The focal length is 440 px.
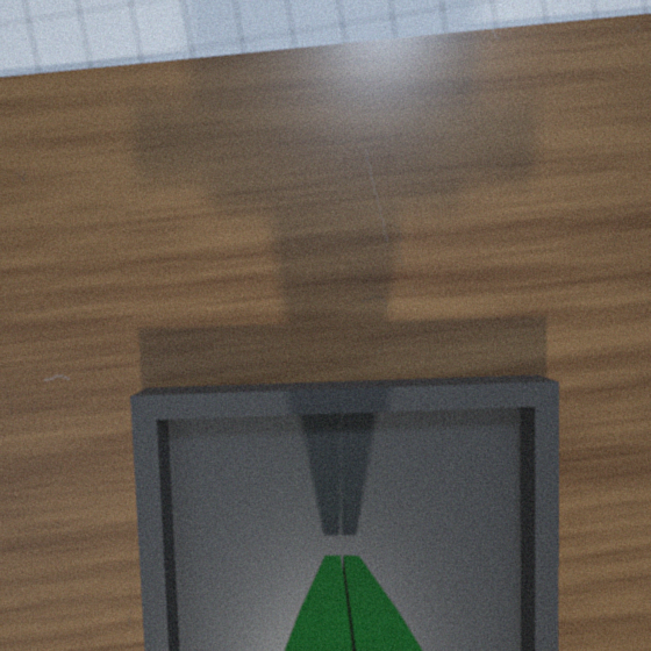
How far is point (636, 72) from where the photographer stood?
148 mm

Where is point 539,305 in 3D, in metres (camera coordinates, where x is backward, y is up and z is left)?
(-0.152, 0.007, -0.074)

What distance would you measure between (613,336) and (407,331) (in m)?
0.072

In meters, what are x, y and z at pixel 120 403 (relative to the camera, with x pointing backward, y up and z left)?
(-0.150, -0.027, 0.071)

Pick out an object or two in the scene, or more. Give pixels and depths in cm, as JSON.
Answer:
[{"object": "tray", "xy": [350, 492], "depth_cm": 15.1}]

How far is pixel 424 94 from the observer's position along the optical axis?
0.147 metres

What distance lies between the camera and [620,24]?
0.481 ft

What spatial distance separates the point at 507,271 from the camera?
0.151 meters

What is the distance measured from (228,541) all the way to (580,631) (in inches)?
5.18

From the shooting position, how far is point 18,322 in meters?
0.148

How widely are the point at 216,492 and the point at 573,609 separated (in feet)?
0.444

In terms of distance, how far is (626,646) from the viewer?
0.523 ft

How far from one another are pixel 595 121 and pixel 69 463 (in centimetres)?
21.5

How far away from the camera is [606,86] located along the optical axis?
5.81 inches

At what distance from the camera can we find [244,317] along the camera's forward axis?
0.491 feet
